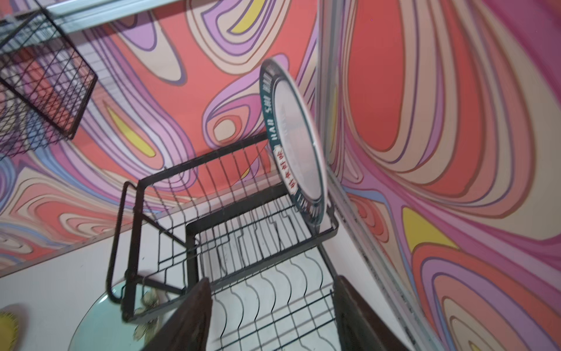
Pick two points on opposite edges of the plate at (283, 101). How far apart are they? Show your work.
Physical size: about 18.2 cm
Edge pixels: (267, 59), (321, 221)
Size in the image = sqrt((321 - 267)^2 + (221 - 59)^2) = 171 px
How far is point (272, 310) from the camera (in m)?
0.40
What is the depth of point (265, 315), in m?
0.39
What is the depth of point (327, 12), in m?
0.36
